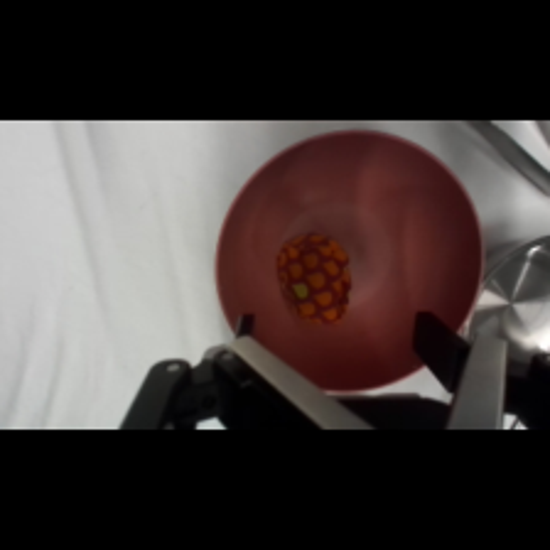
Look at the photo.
How wide is the red ball @ <315, 278> from the gripper's point of view? Report lengths in centimetres.
About 5.3 centimeters.
